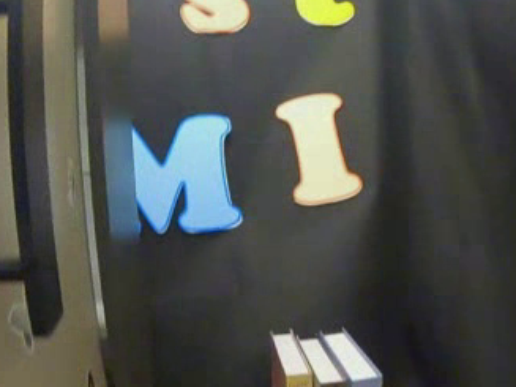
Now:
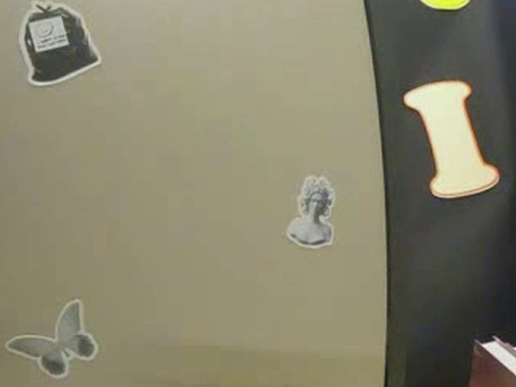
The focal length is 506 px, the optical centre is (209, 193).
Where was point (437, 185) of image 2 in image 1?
[300, 193]
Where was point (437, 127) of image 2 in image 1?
[305, 137]
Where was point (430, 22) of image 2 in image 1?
[309, 38]
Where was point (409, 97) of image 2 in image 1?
[280, 109]
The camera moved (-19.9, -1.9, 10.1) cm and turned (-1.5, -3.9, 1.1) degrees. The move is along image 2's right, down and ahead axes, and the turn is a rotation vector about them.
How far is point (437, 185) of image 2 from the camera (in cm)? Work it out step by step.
Same point in image 1: (300, 193)
Lens distortion: too large to triangulate
Depth ≈ 94.0 cm
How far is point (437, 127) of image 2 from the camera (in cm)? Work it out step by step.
Same point in image 1: (305, 137)
Lens distortion: too large to triangulate
Depth ≈ 96.7 cm
